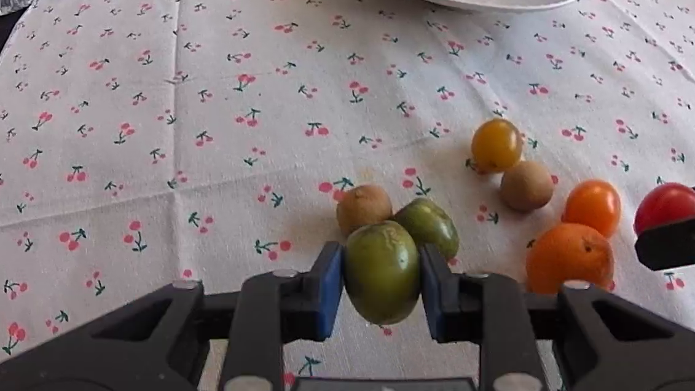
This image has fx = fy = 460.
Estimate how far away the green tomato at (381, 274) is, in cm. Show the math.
True span ≈ 3.3 cm
Endpoints: (380, 223), (383, 325)
Span in pixels = √((383 - 380)² + (325 - 223)²) = 102 px
Depth = focal length × true span / span in pixels = 460 × 3.3 / 102 = 14.9 cm
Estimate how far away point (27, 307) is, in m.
0.18
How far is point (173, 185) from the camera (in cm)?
23.5
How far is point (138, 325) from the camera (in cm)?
7.9
